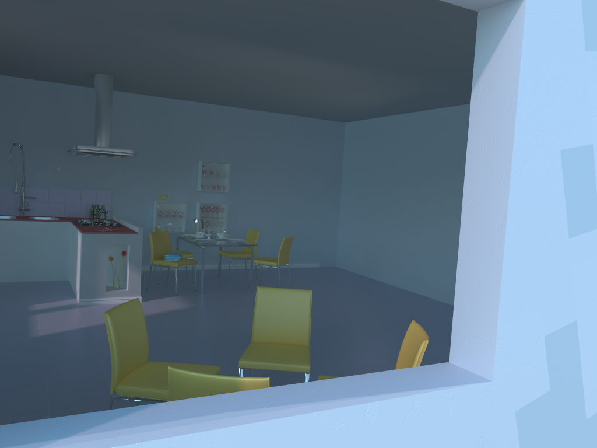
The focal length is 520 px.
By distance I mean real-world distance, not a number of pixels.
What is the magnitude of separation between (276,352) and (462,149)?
441cm

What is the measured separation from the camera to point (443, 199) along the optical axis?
6.59 m

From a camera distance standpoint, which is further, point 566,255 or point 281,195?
point 281,195

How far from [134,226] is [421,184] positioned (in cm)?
375

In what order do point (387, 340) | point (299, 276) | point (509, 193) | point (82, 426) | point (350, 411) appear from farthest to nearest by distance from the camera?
point (299, 276) → point (387, 340) → point (509, 193) → point (350, 411) → point (82, 426)

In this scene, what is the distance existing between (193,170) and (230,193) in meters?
0.68

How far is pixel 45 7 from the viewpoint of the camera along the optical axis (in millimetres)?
3705

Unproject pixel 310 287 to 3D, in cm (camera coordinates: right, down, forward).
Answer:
(16, 86, 697)

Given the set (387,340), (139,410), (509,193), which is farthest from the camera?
(387,340)

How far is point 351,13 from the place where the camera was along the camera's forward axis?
3.45 metres

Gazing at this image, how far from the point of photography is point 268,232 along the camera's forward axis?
27.5 ft

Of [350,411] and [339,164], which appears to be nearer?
[350,411]

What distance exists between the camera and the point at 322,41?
13.6ft

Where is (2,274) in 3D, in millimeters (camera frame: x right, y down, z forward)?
(-3508, 597, 6118)

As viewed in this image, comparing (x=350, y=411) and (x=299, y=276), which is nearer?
(x=350, y=411)

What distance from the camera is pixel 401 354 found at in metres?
2.54

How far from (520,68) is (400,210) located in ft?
19.0

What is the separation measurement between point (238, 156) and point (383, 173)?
7.37ft

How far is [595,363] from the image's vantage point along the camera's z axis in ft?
6.58

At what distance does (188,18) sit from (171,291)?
340cm

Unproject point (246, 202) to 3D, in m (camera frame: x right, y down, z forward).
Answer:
(-0.81, -0.34, 8.16)

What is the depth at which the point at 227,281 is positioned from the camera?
698 cm

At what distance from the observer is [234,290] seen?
6463mm
